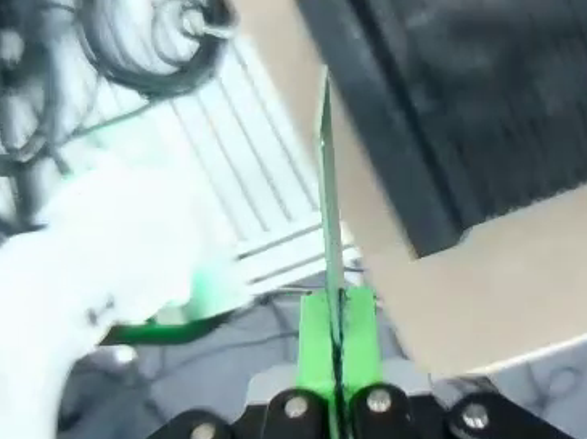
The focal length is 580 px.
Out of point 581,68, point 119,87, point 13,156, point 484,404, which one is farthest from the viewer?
point 13,156

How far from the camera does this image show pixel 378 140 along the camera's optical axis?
0.33 metres

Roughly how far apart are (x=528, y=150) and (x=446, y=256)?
0.10 metres

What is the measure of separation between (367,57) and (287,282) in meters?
0.33

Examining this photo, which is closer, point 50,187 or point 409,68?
point 409,68

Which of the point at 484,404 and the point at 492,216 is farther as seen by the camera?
the point at 492,216

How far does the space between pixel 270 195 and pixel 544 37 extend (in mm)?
328

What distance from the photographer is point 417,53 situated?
33.0 cm

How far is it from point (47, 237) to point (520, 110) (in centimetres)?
37.8

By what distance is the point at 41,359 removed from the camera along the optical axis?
1.279 ft

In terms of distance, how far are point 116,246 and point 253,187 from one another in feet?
0.49

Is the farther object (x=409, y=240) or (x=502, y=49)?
(x=409, y=240)

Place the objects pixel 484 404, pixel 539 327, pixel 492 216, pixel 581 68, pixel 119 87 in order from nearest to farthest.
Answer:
1. pixel 484 404
2. pixel 581 68
3. pixel 492 216
4. pixel 539 327
5. pixel 119 87

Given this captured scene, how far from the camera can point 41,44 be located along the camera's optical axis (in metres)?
0.58

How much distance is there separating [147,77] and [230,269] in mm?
215

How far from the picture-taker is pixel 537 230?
364 millimetres

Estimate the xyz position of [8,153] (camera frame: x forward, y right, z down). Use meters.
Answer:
(0.621, -0.332, -0.070)

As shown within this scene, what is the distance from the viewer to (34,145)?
62.9cm

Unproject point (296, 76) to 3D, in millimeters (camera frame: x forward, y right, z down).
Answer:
(381, 1, -95)

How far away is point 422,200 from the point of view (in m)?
0.34

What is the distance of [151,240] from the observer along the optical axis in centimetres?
54.2

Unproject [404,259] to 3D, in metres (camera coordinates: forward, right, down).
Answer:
(0.400, 0.077, 0.028)

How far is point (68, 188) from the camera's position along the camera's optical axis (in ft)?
1.81
